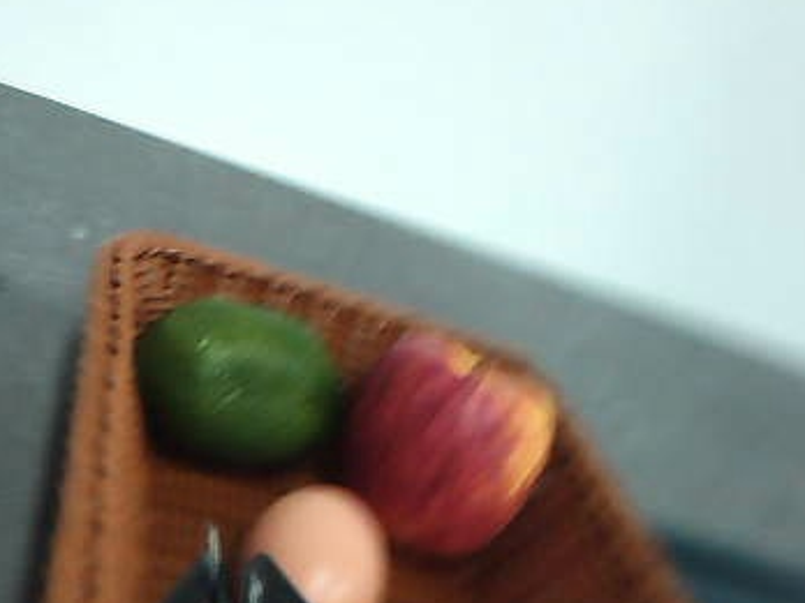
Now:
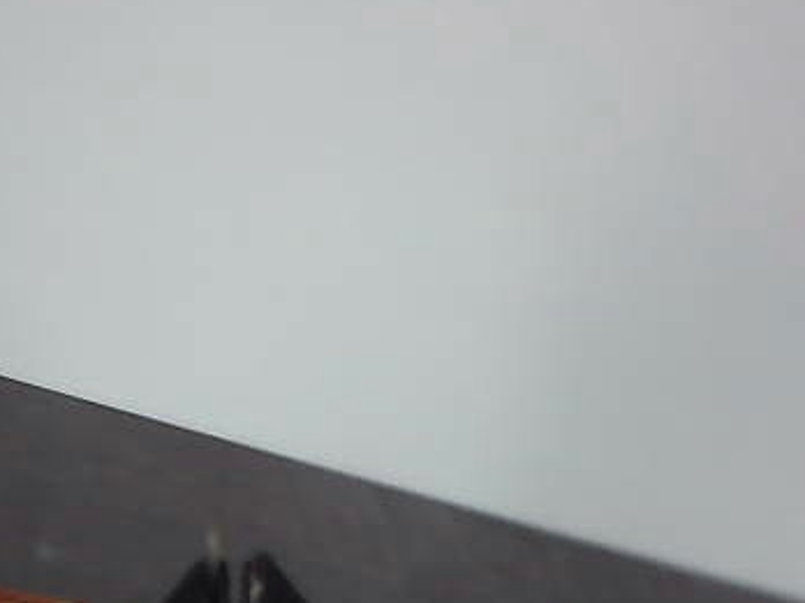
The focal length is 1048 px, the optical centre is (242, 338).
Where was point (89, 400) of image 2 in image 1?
[217, 158]
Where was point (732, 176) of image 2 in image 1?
out of view
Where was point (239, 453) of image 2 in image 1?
[380, 222]
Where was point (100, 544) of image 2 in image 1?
hidden
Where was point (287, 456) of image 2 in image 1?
[431, 230]
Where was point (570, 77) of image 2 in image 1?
out of view
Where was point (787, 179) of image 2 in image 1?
out of view
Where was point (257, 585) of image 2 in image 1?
on the gripper
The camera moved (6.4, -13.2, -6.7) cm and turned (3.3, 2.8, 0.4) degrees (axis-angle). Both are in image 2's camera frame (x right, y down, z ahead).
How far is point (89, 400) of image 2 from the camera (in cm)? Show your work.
In image 1: (217, 158)
Lens distortion: small
With the camera's turn undone = (217, 158) rotated by (-3.3, -2.8, -0.4) degrees = (165, 220)
Shift in y = 220 - 400 = -180 px
Pixels from centre = 220 - 338 = -118 px
Depth = (focal length * move down - pixels from centre * move ahead) / shift = (1048 * (-13.2) - (-118) * (-6.7)) / (-180) = (-13833.6 - 790.6) / (-180) = -14624.2 / (-180) = 81.2 cm
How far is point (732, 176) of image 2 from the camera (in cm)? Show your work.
In image 1: out of view, so can't triangulate
Estimated depth ≈ 78.7 cm
